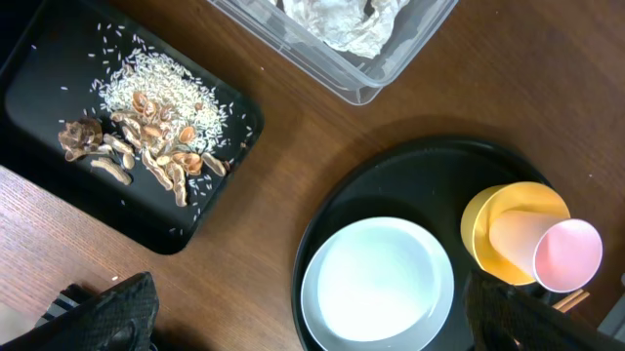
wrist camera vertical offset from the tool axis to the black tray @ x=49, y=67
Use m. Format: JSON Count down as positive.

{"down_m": -0.030}

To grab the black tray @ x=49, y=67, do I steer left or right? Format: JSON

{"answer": "left"}

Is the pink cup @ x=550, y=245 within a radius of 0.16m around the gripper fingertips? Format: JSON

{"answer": false}

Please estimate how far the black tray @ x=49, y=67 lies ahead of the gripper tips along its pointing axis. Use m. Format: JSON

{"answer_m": 0.273}

